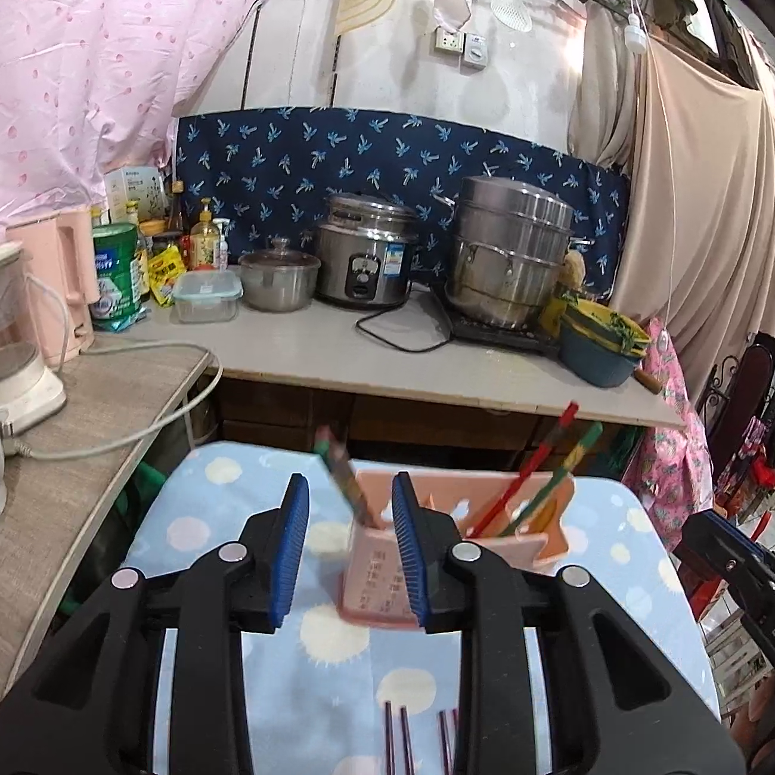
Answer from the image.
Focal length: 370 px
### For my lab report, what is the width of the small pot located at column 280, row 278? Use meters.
Just about 0.172 m.

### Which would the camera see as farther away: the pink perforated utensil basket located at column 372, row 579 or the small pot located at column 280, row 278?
I'd go with the small pot.

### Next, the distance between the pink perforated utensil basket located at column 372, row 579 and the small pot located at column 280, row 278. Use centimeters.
Close to 64.8 cm.

